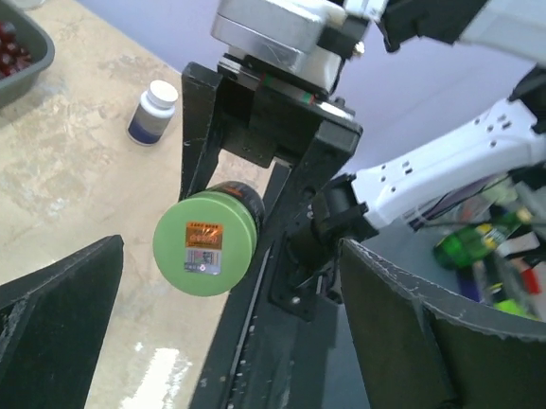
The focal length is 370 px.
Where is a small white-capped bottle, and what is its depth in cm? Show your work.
Pixel: (155, 110)
Edges: (141, 143), (166, 83)
Span in pixels = sqrt((166 - 141)**2 + (143 - 83)**2) = 65 px
Physical span ~ 9.3 cm
Depth = focal length * physical span / span in pixels = 370 * 9.3 / 65 = 52.9 cm
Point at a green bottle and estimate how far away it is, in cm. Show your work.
Pixel: (471, 243)
Edges: (477, 225), (491, 252)
Span in pixels = sqrt((491 - 477)**2 + (252 - 225)**2) = 30 px
Physical span ~ 5.9 cm
Depth = focal length * physical span / span in pixels = 370 * 5.9 / 30 = 72.8 cm
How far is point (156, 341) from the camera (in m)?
0.38
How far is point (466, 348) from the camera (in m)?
0.06
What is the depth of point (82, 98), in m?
0.52
